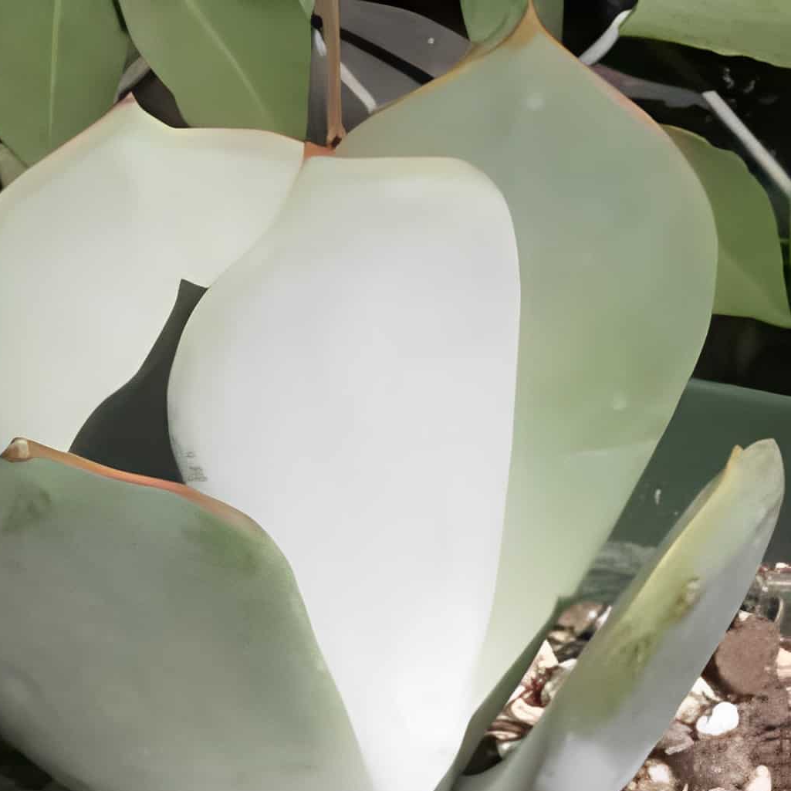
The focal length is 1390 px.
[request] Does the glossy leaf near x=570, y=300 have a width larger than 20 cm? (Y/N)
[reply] N
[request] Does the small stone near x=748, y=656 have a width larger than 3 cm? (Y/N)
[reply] N
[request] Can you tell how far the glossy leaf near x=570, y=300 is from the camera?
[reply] roughly 24.5 cm
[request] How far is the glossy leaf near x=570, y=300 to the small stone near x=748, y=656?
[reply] roughly 7.3 cm
